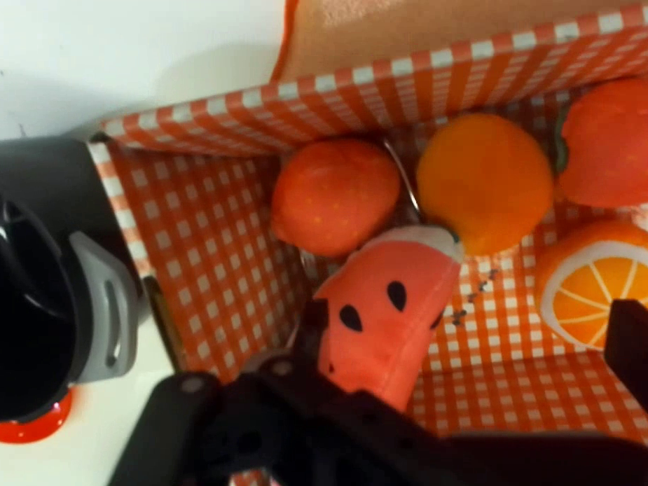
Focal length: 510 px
Operator: If a laser pointer's dot moved from the round orange plush at pixel x=485, y=172 to the orange slice at pixel x=606, y=265 on a screen displaying this picture, would it travel right or left?
Robot: Right
Operator: From the viewpoint of someone looking out from the camera, is the red oval plush at pixel x=634, y=128 on their left or right?
Robot: Right
Operator: If this photo were turned upside down, which would then appear lower in it: the round orange plush at pixel x=485, y=172 or the orange slice at pixel x=606, y=265?
Robot: The round orange plush
